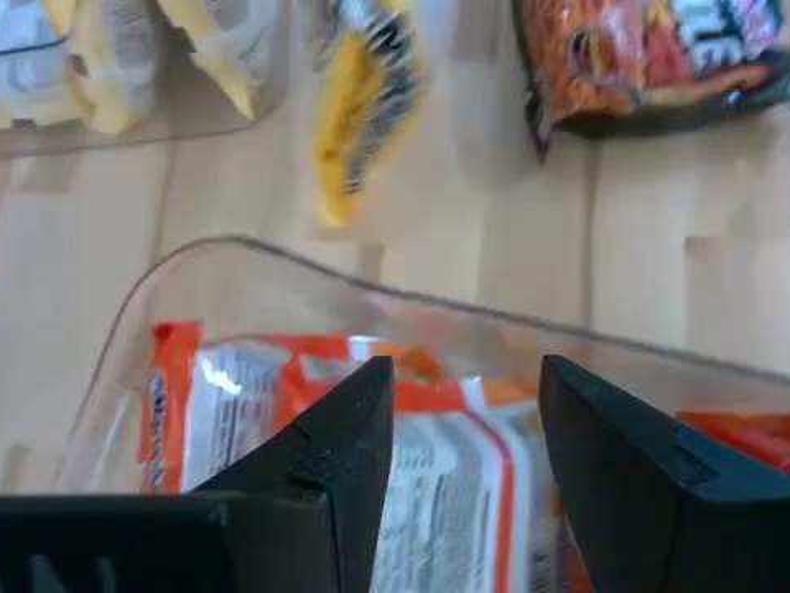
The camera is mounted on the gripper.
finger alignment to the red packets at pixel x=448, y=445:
left 0.4 cm / down 4.1 cm
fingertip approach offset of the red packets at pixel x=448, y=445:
3.7 cm
